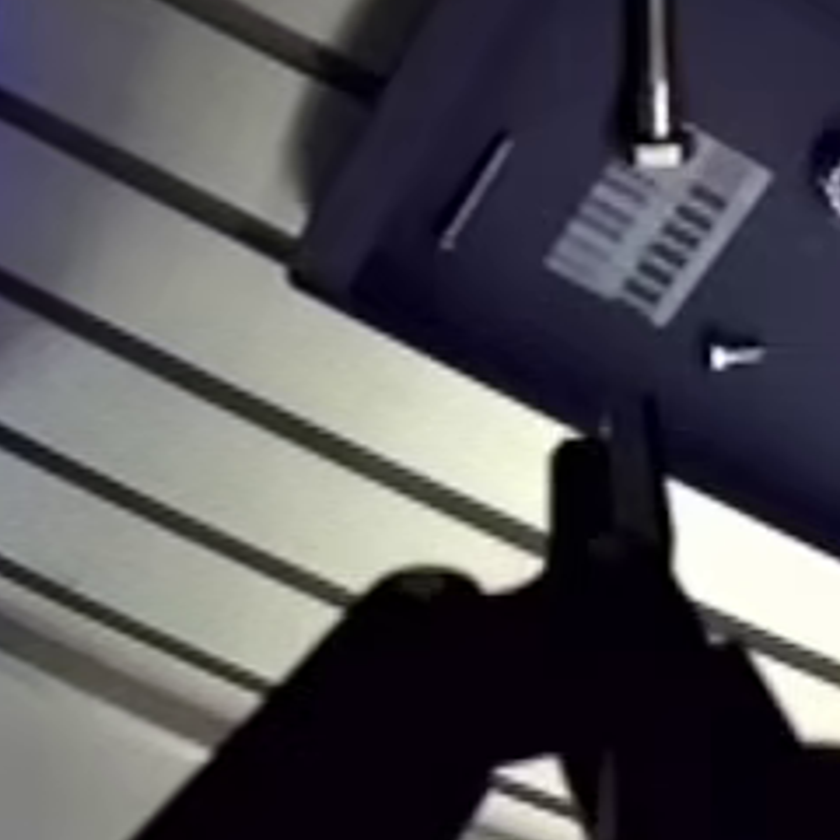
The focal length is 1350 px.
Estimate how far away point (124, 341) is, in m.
0.365
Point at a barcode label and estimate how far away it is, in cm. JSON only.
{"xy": [659, 215], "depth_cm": 33.2}
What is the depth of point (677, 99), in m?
0.309
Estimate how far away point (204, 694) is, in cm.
42.6
